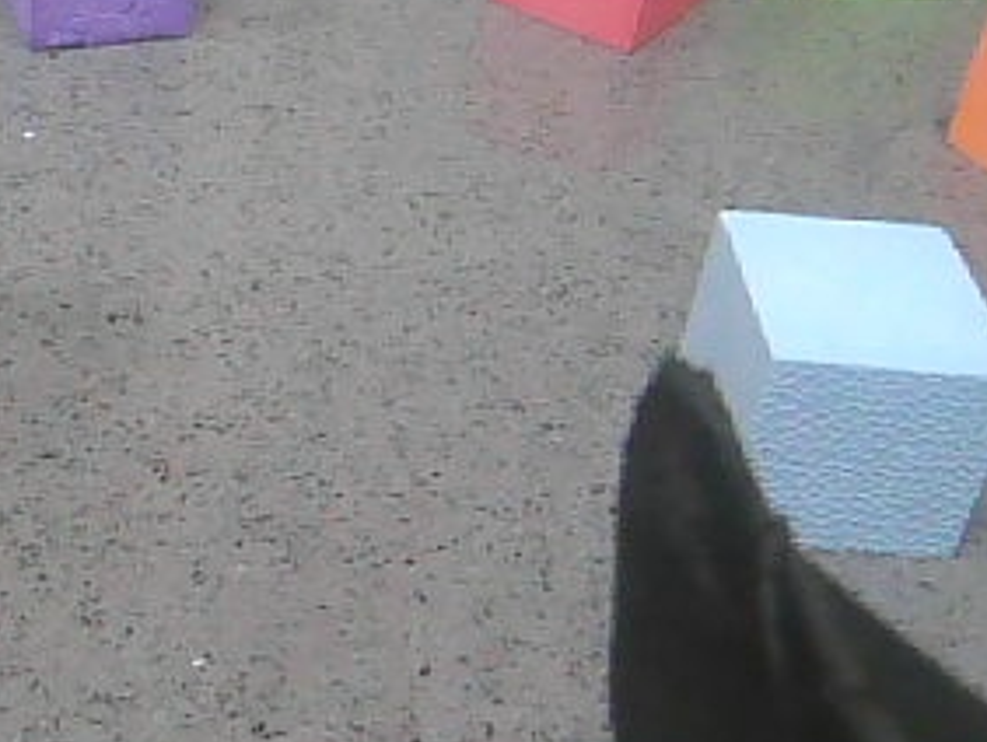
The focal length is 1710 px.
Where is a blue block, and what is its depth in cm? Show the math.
Location: (862, 362)
Edges: (837, 546), (864, 221)
Span in the image = √((864 - 837)² + (546 - 221)²) = 326 px
Real span ≈ 8.2 cm
Distance from the camera = focal length · real span / span in the image = 1710 · 8.2 / 326 = 43.0 cm
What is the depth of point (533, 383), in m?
0.470
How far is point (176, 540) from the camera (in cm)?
40.9
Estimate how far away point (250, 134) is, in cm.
56.4
